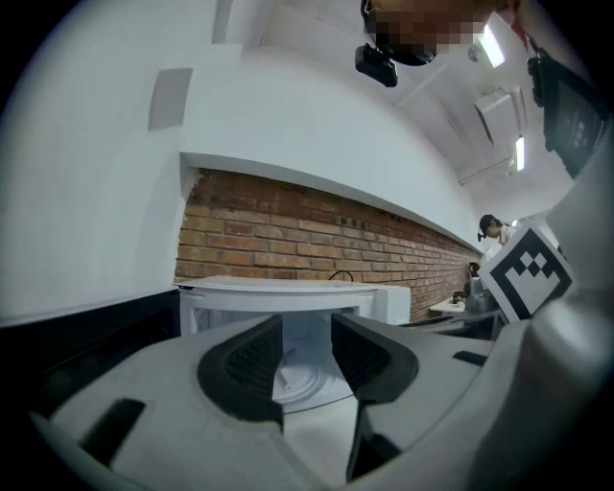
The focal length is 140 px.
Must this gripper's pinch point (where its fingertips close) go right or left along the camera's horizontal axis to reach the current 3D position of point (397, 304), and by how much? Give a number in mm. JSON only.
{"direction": "right", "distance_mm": 167}

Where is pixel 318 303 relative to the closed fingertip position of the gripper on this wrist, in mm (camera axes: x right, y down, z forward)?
(9, 38, 111)

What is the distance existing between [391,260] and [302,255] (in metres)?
0.584

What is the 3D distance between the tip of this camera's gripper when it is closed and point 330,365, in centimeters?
29.9

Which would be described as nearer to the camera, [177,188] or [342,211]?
[177,188]

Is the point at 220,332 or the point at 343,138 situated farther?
the point at 343,138

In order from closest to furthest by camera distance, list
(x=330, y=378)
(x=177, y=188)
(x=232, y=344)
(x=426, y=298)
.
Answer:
(x=232, y=344), (x=330, y=378), (x=177, y=188), (x=426, y=298)

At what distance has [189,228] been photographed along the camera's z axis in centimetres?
45.9

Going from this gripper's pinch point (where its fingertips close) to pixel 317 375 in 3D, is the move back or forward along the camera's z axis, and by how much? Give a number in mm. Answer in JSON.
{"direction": "forward", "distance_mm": 147}

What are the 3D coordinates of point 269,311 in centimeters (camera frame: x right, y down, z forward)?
(-5.5, 9.3, 19.3)

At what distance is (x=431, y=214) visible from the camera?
2.857ft

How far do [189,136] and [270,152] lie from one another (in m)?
0.302

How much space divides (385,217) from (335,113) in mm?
682

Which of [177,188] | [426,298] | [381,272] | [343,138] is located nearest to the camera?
[177,188]

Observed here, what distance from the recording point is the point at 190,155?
1.239ft

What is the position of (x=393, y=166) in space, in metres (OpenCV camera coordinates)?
(0.519, -0.482, 0.728)

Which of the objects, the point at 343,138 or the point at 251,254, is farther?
the point at 343,138

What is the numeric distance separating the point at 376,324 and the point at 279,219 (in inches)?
22.67

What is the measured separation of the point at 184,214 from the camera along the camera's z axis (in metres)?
0.458

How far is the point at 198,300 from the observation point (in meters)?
0.161

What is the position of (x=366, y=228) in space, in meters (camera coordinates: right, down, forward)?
(0.337, -0.100, 0.780)

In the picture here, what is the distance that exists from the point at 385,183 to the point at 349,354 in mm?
815

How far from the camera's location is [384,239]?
82.3 centimetres

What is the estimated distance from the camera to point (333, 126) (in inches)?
22.83

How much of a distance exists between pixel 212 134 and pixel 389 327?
2.159 feet

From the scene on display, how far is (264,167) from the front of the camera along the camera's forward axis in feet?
1.591

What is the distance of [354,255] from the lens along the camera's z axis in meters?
0.716
